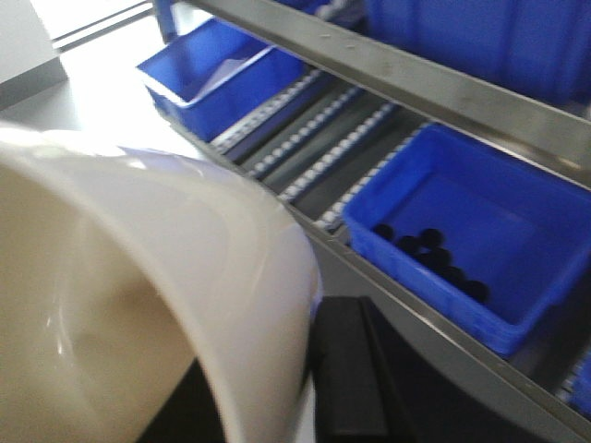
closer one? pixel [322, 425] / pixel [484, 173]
Pixel [322, 425].
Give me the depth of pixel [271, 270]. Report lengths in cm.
10.1 cm.
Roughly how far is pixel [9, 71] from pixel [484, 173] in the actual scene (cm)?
196.0 cm.
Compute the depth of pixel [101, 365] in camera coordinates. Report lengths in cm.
15.4 cm.
